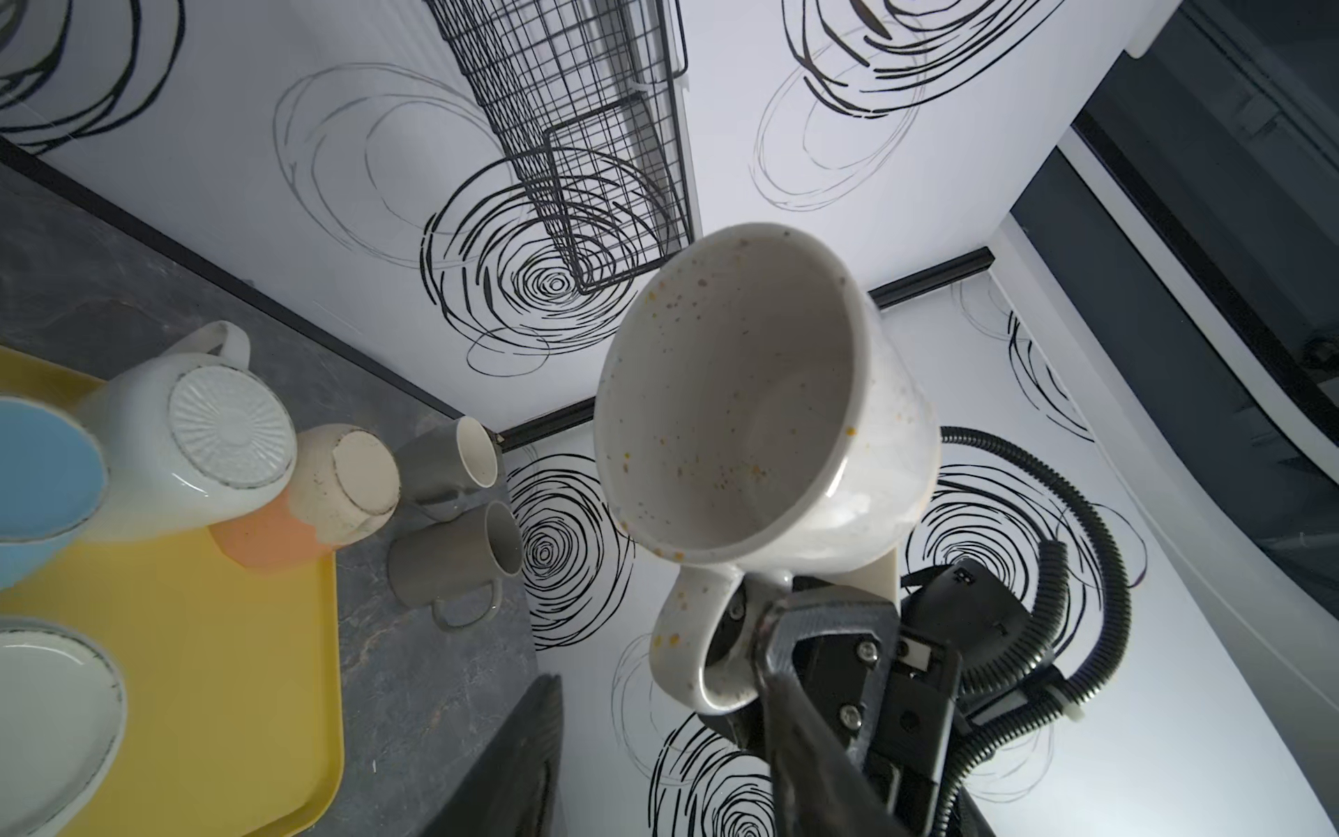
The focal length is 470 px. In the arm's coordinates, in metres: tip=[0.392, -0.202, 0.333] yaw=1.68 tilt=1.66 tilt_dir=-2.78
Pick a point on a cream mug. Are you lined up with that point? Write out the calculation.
Cream mug: at (188, 423)
Going straight down, the gripper lands: left of the image
Gap right in the image: about -0.111 m (measured in the arm's xy plane; from this camera angle, the point appears right of the landing spot)
Gap up in the image: about 0.170 m
Image right, in the arm's axes = (cos(yaw), sin(yaw)) = (cos(1.68), sin(1.68)) = (-0.109, 0.994)
Image up, in the arm's axes = (-sin(yaw), cos(yaw)) = (-0.994, -0.109)
Move = gap right * image right + gap up * image up = -0.111 * (-0.109, 0.994) + 0.170 * (-0.994, -0.109) = (-0.157, -0.129) m
Goal = tip + move = (0.392, -0.202) + (-0.157, -0.129) = (0.235, -0.331) m
Distance to move = sqrt((-0.157)^2 + (-0.129)^2) = 0.203 m
Lined up (within 0.02 m)? 0.203 >= 0.02, so no
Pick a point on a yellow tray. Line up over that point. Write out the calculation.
Yellow tray: at (220, 640)
Going straight down, the gripper lands: left of the image
Gap right in the image: about 0.011 m
Gap up in the image: about 0.204 m
Image right, in the arm's axes = (cos(yaw), sin(yaw)) = (cos(1.68), sin(1.68)) = (-0.109, 0.994)
Image up, in the arm's axes = (-sin(yaw), cos(yaw)) = (-0.994, -0.109)
Move = gap right * image right + gap up * image up = 0.011 * (-0.109, 0.994) + 0.204 * (-0.994, -0.109) = (-0.204, -0.011) m
Goal = tip + move = (0.392, -0.202) + (-0.204, -0.011) = (0.188, -0.213) m
Distance to move = sqrt((-0.204)^2 + (-0.011)^2) = 0.204 m
Lined up to begin with (within 0.02 m)? 0.204 >= 0.02, so no
